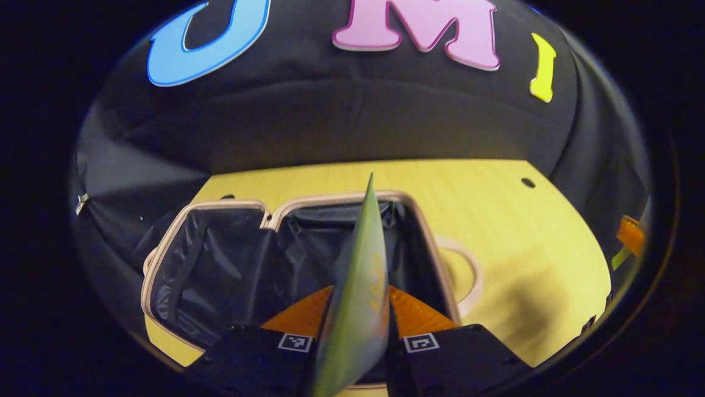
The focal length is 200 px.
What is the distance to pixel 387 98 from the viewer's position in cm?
33.7

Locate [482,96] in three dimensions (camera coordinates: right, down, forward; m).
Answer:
(0.301, -0.274, 0.326)

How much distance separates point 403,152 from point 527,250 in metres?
0.400

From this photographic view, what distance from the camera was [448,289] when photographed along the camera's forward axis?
0.638 feet

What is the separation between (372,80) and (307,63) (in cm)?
12.6

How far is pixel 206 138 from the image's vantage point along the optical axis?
34.4 cm

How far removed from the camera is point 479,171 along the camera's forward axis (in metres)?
0.491

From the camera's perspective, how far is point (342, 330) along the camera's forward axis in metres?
0.073

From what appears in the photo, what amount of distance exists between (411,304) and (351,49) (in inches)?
15.61

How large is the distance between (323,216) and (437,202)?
25.0 centimetres

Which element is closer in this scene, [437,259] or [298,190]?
[437,259]

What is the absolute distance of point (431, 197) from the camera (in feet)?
1.388

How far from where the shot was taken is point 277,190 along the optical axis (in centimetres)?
44.7

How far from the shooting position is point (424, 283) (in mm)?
233

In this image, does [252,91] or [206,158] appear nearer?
[252,91]

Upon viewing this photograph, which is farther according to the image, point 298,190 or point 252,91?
point 298,190

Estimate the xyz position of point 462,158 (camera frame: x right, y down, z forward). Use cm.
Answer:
(31.0, -12.9, 48.9)

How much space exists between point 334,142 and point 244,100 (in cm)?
22.4

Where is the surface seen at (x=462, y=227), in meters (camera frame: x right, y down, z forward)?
(0.223, 0.067, 0.356)

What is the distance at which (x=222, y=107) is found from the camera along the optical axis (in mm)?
293

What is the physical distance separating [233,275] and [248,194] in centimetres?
25.0
